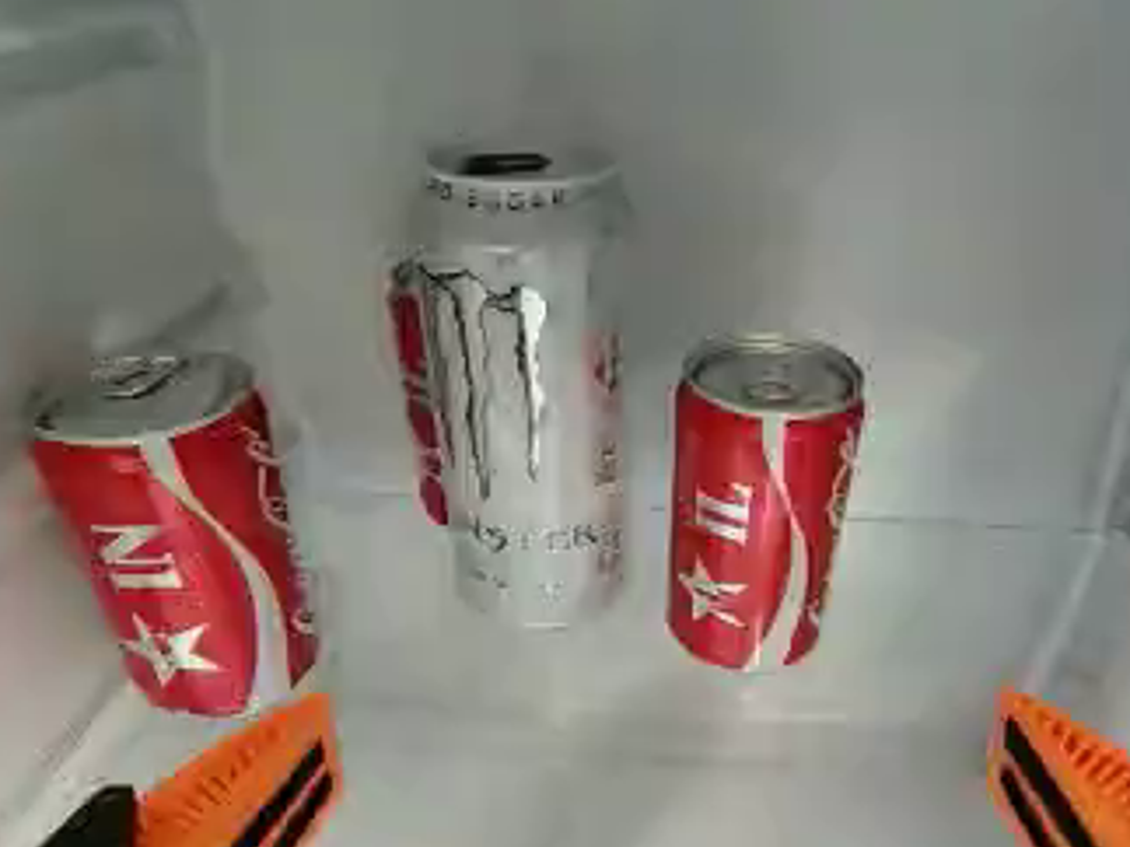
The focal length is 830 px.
Would pulling the red can at (767, 400) toward the tall silver can at (519, 225) mean dragging it to the left in the image?

yes

With x increasing rightward, is the step dx from the red can at (767, 400) to the image centre positive?

no

